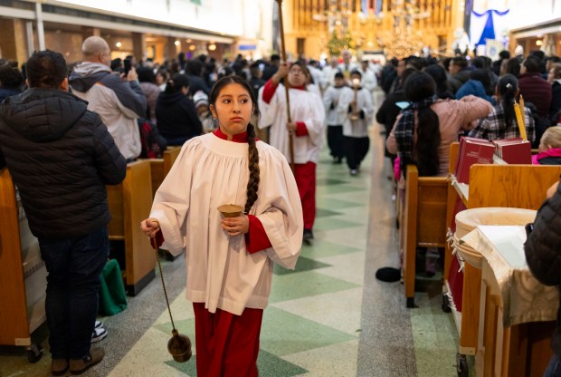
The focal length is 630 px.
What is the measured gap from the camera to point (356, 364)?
3.68 metres

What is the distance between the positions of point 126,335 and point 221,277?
169 centimetres

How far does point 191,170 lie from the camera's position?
275 cm

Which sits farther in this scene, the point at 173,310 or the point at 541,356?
the point at 173,310

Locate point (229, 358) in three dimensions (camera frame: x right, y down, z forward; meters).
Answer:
(-0.22, 0.74, 2.77)

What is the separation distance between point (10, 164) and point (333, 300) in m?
2.46

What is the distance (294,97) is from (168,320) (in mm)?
2603

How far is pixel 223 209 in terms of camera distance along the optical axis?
251 cm

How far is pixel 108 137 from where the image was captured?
3.50 m

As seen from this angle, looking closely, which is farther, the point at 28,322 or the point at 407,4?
the point at 407,4

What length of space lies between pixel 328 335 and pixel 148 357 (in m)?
1.14

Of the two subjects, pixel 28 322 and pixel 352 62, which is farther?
pixel 352 62

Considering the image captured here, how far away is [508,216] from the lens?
294cm

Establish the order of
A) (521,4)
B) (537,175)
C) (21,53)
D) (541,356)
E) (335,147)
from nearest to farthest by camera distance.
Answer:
(541,356) < (537,175) < (21,53) < (335,147) < (521,4)

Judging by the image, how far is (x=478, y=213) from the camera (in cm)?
299

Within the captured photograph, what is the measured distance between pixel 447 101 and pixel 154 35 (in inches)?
497

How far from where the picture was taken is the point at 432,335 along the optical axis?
4.07m

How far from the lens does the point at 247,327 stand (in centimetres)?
280

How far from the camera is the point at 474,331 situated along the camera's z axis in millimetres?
3412

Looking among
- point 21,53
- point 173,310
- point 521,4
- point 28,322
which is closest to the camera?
point 28,322

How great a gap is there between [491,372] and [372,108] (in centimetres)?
727

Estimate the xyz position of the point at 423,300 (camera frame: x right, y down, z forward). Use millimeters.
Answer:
(1064, 829, 4691)

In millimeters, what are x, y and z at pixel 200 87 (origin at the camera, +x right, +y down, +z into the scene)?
(-1031, -1299, 8141)
